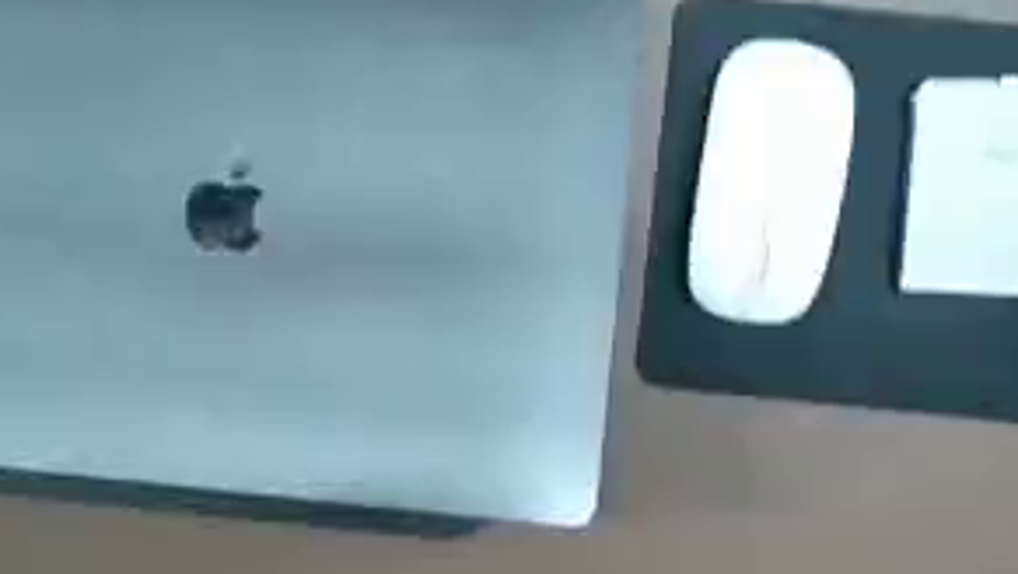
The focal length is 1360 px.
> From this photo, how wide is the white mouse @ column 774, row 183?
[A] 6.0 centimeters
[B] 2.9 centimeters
A
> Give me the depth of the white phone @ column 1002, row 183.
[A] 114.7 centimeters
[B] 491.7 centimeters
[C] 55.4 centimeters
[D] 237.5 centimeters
C
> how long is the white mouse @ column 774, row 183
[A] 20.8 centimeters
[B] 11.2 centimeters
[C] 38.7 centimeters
B
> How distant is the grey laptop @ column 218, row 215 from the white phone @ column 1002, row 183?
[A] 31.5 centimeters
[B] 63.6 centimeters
A
